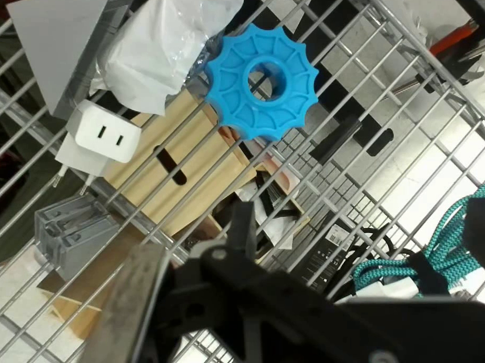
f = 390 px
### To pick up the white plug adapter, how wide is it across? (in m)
0.030 m.

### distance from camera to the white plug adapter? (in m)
0.262 m.

